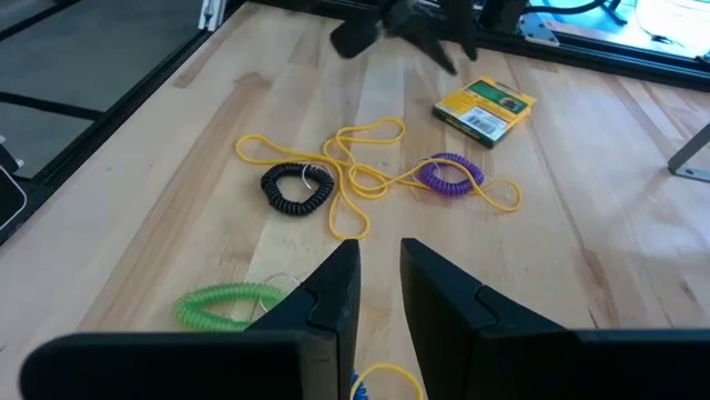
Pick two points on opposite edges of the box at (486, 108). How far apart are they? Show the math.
Physical size ~ 7.3 cm
Endpoints: (456, 90), (515, 125)
Apparent size = sqrt((515 - 456)**2 + (125 - 90)**2) = 69 px
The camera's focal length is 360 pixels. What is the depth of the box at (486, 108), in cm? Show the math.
Distance = focal length * physical size / apparent size = 360 * 7.3 / 69 = 38.1 cm
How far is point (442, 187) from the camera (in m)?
0.287
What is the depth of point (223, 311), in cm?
19.7
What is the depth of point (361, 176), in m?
0.291
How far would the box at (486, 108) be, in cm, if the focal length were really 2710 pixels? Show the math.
Distance = focal length * physical size / apparent size = 2710 * 7.3 / 69 = 286.7 cm
